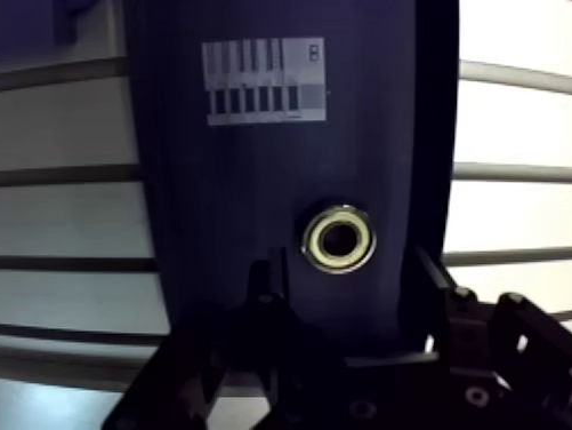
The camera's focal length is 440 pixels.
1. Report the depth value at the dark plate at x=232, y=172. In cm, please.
19.1
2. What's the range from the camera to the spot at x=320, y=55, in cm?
17.3
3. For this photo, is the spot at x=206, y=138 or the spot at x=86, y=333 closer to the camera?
spot at x=206, y=138
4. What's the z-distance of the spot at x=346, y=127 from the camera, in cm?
18.6
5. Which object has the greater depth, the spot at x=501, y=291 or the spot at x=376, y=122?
spot at x=501, y=291
